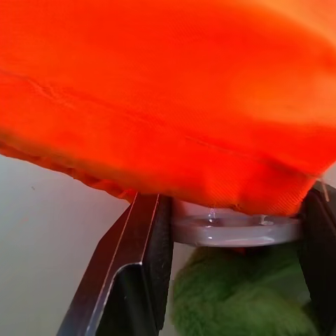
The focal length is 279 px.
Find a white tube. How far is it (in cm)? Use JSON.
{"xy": [236, 230], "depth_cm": 6.4}
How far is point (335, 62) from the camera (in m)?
0.07
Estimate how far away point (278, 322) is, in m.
0.07
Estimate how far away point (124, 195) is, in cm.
7.7
